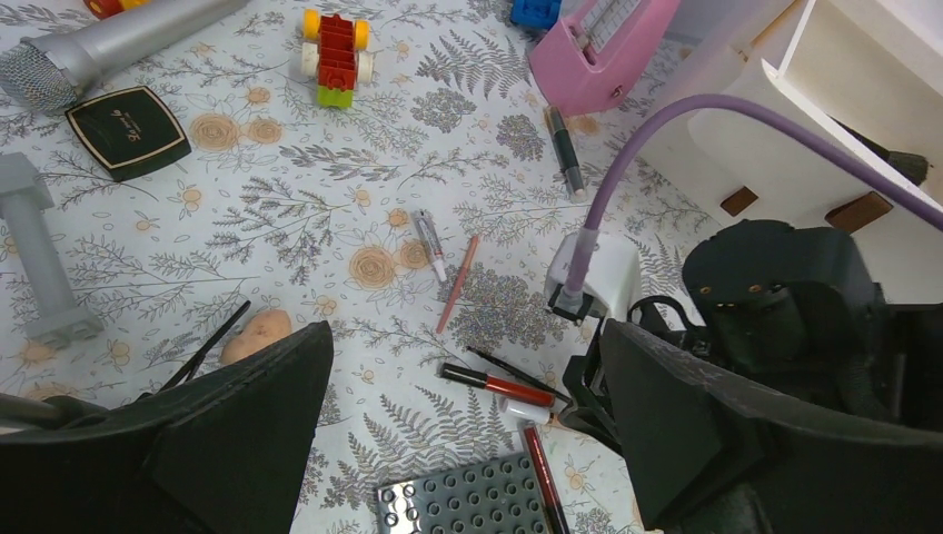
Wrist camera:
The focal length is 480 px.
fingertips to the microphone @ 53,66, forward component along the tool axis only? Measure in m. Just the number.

0.259

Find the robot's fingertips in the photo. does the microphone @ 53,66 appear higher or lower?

higher

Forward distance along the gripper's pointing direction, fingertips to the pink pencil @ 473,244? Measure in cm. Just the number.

23.4

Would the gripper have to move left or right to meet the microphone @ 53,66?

left

